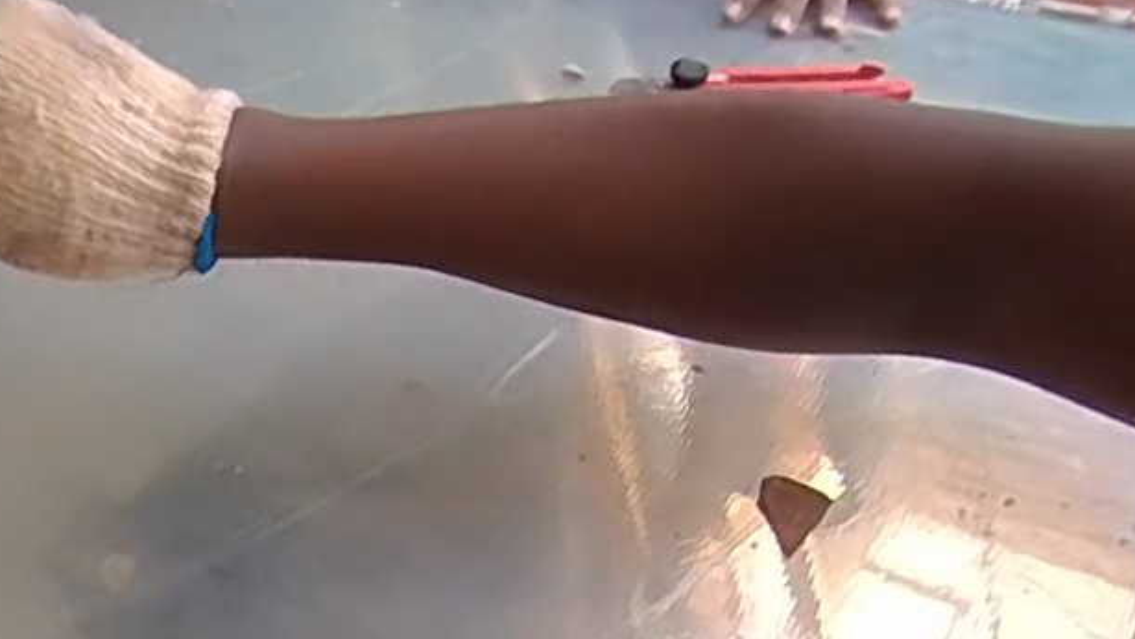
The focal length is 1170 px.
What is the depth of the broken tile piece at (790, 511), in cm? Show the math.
Opposite edges: (831, 498), (785, 558)
True size across the line of sight ≈ 2.5 cm
Size in pixels = √((831 - 785)² + (558 - 498)²) = 76 px
Distance from the camera = focal length · true size / size in pixels = 1170 · 2.5 / 76 = 38.5 cm
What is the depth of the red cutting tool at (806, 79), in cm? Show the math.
Opposite edges: (669, 70), (910, 82)
True size across the line of sight ≈ 14.0 cm
Size in pixels = √((910 - 669)² + (82 - 70)²) = 241 px
Distance from the camera = focal length · true size / size in pixels = 1170 · 14.0 / 241 = 68.0 cm
